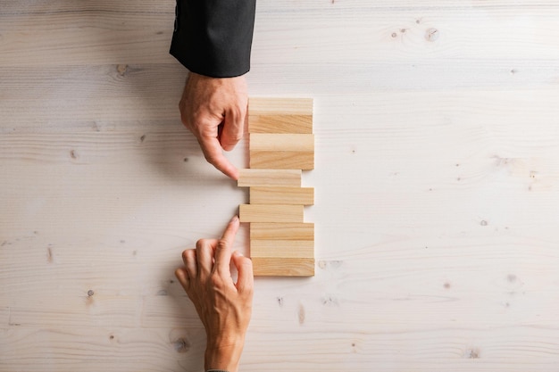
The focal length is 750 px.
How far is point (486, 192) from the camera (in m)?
0.890
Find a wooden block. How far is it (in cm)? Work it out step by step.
Location: (281, 195)
Endpoints: (250, 194), (313, 195)
Size in the image = √((313 - 250)² + (195 - 194)²) = 63 px
True size ≈ 7.5 cm
Distance from the camera = focal length · true size / size in the image = 750 · 7.5 / 63 = 89.3 cm
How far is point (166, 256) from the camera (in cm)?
90.1
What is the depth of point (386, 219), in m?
0.891
